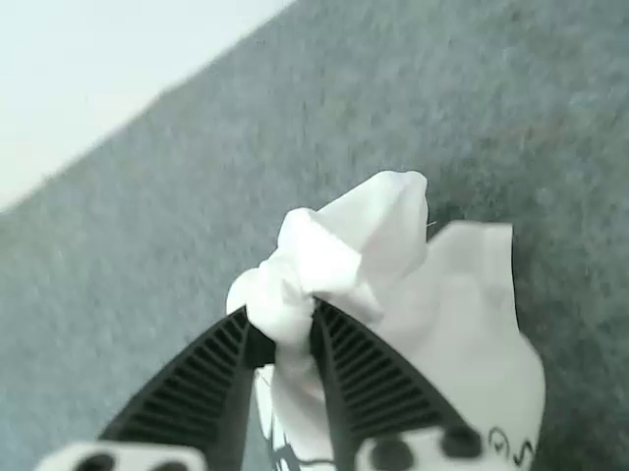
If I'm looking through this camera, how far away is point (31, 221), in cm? Looks like 52.3 centimeters.
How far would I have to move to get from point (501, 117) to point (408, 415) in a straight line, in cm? My estimate is 31.1 centimeters.
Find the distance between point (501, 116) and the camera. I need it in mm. Its depth is about 341 millimeters.
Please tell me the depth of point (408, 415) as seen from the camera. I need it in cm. It's roughly 8.7 centimeters from the lens.
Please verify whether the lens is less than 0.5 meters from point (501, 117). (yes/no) Yes.
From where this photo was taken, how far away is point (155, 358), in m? Approximately 0.384 meters.
